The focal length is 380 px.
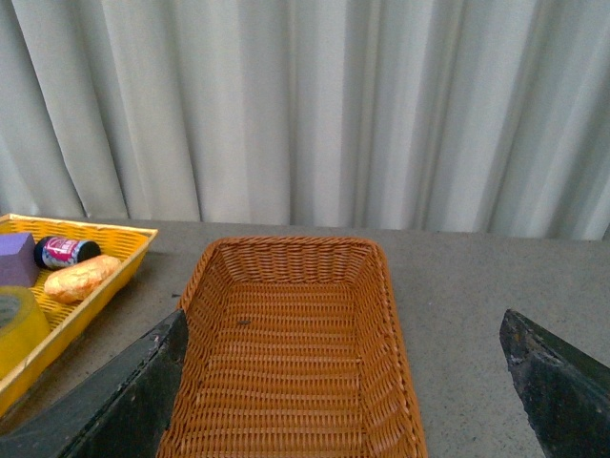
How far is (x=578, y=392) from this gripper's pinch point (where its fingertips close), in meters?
0.054

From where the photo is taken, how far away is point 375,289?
0.461m

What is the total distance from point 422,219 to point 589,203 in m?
0.278

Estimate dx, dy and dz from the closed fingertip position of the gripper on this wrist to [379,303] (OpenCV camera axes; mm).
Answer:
(77, 58, 333)

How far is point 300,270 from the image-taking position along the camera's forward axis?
21.13 inches

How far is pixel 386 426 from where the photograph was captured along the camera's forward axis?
32.8 cm

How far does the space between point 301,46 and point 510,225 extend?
1.608 feet

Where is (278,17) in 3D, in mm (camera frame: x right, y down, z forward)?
(-39, -311, 543)

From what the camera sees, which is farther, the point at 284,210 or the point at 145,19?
the point at 284,210

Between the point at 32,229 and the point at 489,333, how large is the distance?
2.286 feet

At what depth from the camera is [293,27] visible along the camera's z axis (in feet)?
1.851

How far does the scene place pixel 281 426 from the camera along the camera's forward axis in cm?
35.1

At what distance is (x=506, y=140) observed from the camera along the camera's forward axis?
0.616 metres

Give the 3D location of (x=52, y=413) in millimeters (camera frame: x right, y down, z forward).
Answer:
(-43, 30, 64)

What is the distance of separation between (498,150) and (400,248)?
0.738ft

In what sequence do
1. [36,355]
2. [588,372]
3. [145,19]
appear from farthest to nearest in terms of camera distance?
[145,19], [36,355], [588,372]

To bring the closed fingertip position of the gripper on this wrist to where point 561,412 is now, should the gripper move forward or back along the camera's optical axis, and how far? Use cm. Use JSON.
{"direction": "back", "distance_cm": 2.2}

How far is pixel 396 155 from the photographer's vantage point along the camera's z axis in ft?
2.116

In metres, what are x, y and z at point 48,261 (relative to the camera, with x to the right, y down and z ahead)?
(-0.379, 0.042, 0.553)

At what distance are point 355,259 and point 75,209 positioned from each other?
0.550 metres

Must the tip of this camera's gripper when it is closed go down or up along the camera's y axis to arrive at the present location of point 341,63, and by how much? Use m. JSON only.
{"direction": "up", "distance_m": 0.277}

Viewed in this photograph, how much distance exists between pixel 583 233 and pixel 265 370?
2.017ft

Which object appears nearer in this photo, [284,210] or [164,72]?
[164,72]

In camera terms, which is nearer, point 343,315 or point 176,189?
point 343,315

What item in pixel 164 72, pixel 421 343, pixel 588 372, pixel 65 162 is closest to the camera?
pixel 588 372

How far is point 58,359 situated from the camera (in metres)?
0.435

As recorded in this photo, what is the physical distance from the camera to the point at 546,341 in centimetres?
8.4
